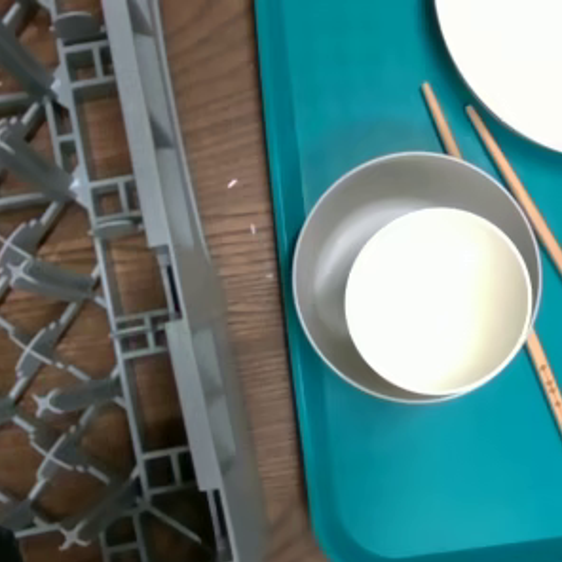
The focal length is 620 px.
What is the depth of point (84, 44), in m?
0.312
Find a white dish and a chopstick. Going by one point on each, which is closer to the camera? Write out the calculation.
White dish: pixel (439, 295), depth ≈ 25.4 cm
Chopstick: pixel (540, 359), depth ≈ 34.1 cm
Compare the depths: 25.4 < 34.1
Answer: white dish
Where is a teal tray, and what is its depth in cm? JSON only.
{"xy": [452, 504], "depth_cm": 34.2}
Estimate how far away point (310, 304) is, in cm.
31.1
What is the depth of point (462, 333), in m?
0.255
